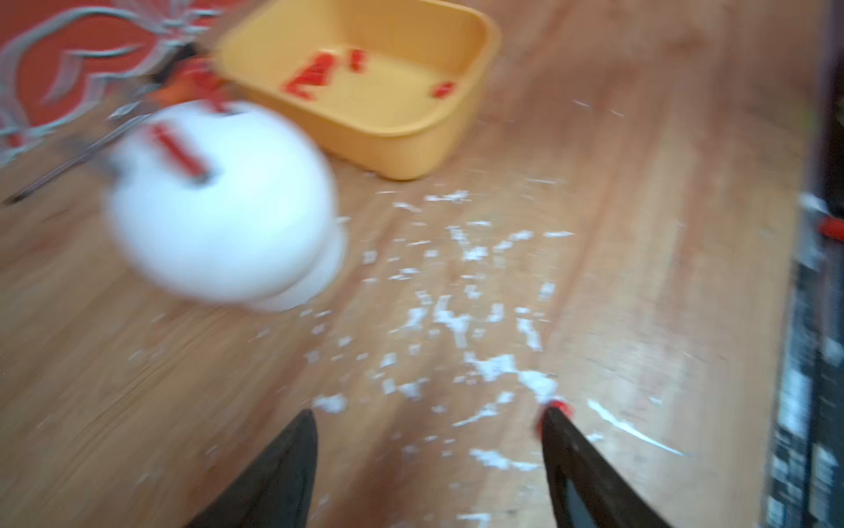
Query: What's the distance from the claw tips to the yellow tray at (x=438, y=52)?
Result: 0.329 m
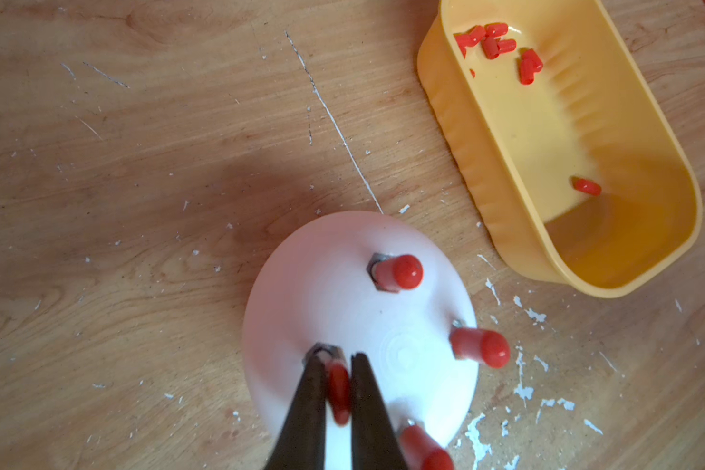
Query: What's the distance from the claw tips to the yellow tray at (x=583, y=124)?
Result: 0.338 m
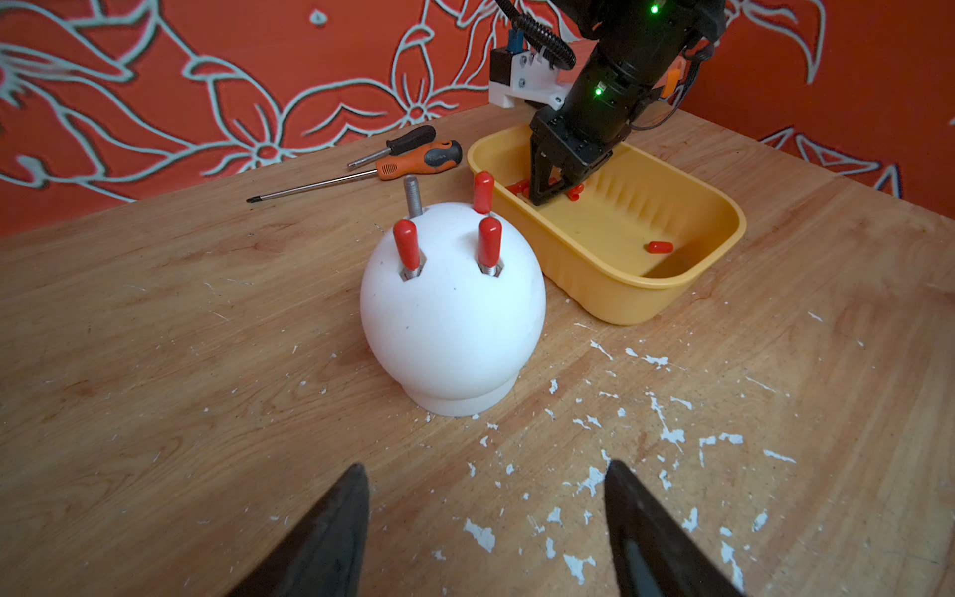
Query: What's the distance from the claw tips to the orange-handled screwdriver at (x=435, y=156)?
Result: 0.388 m
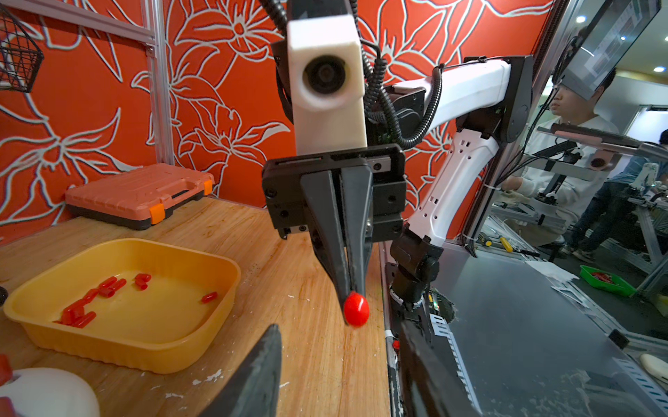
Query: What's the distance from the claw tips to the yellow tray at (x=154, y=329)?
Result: 0.387 m
